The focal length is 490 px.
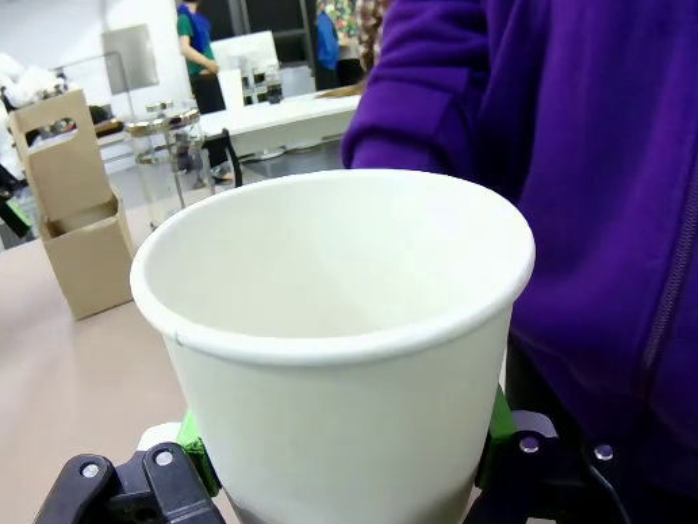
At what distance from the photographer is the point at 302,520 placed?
3.54 inches

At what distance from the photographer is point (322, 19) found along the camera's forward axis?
4107mm

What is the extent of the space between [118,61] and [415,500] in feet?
21.25

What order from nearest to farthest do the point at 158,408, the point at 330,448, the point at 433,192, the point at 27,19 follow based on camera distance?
the point at 330,448 < the point at 433,192 < the point at 158,408 < the point at 27,19

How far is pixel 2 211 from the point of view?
418 mm

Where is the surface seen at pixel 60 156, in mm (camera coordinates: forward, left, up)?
(463, 312, 114)

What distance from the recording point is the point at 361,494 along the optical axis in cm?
8.5

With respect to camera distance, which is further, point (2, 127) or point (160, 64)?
point (160, 64)

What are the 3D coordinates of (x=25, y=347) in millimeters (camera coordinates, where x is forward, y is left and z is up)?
(417, 324, -88)

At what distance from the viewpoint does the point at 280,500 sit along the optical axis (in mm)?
88

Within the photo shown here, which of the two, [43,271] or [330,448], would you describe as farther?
[43,271]

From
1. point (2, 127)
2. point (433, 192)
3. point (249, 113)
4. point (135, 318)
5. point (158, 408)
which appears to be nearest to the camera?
point (433, 192)

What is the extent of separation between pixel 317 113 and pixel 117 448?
4.637ft

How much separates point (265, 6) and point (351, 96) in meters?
5.13

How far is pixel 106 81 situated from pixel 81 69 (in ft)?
1.19

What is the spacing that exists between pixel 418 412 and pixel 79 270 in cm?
46.3

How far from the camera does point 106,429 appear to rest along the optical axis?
30.5 cm

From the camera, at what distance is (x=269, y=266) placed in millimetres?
132

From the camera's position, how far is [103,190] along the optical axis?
20.13 inches

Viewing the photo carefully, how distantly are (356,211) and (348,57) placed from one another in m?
4.52

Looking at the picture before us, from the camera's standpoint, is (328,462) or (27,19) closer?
(328,462)

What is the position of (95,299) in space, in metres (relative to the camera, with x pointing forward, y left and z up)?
(0.464, 0.262, -0.040)

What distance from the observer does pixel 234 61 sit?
458.3 centimetres
